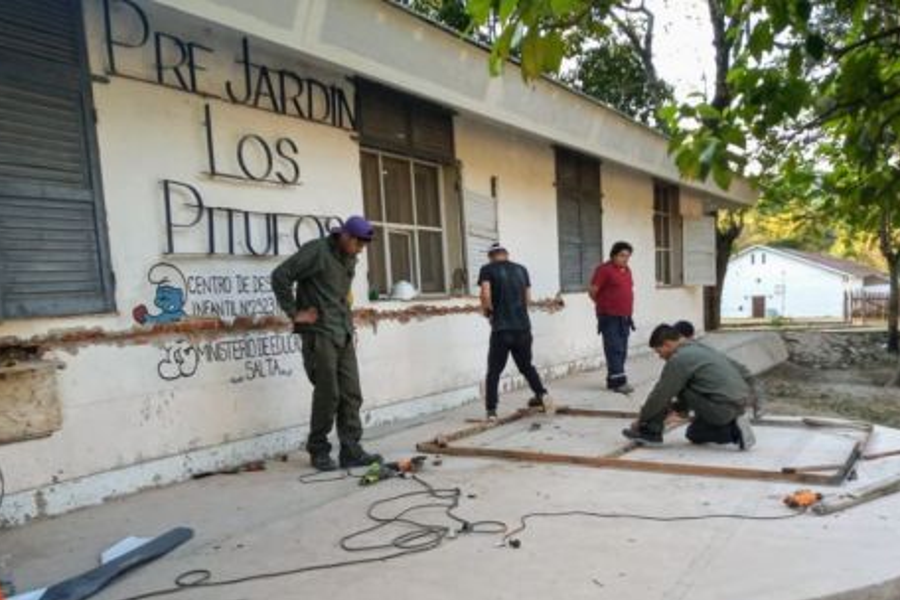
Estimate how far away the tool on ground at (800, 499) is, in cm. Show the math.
Edges: (782, 499), (823, 499)
True span: about 20.1 cm
Span in the image = 823 - 782 = 41 px
Focal length: about 690 px
Depth = focal length * true span / span in the image = 690 * 20.1 / 41 = 338.3 cm
